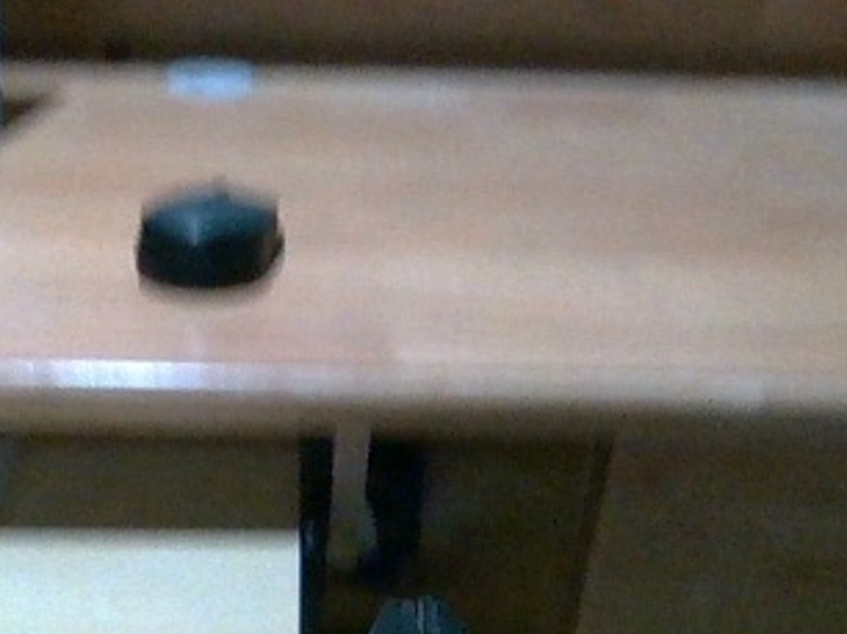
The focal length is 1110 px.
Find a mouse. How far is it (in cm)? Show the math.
Pixel: (208, 239)
Edge pixels: (139, 236), (283, 236)
Apparent size = 283 - 139 = 144 px
True size ~ 6.5 cm
Distance from the camera = focal length * true size / apparent size = 1110 * 6.5 / 144 = 50.1 cm
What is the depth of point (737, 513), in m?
0.455
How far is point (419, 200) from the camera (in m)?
0.584
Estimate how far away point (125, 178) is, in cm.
60.6
